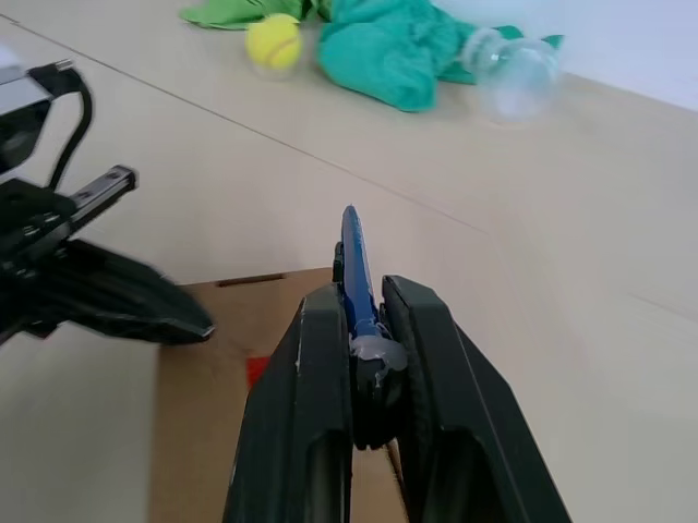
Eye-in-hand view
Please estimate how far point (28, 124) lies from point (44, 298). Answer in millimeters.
66 millimeters
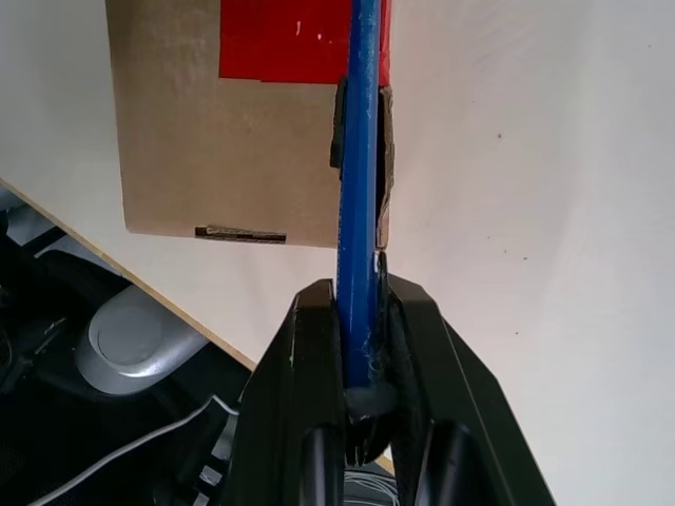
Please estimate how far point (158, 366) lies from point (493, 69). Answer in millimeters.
360 millimeters
